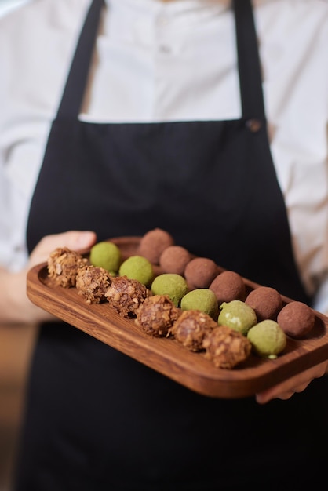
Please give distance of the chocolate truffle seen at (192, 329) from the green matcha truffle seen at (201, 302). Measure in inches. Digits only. 1.5
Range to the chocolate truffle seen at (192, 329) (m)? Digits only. 0.636
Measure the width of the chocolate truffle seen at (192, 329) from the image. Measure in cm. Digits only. 2.9
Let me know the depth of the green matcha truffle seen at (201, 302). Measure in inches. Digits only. 26.4
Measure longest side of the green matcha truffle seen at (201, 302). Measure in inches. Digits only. 1.1
